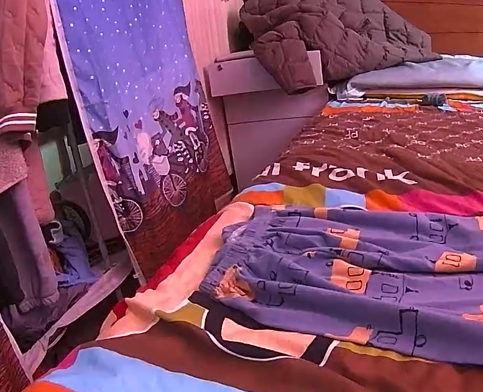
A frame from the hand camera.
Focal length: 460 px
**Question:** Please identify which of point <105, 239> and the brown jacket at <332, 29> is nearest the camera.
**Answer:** The closer one is point <105, 239>.

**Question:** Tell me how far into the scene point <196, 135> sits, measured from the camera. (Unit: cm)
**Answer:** Looks like 135.4 cm.

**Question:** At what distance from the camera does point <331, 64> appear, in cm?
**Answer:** That's 157.2 cm.

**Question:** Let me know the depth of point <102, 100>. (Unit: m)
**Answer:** It's roughly 1.009 m from the lens.

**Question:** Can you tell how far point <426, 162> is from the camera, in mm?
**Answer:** It's roughly 820 mm from the lens.

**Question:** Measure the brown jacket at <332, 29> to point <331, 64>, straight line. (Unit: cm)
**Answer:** About 13.7 cm apart.

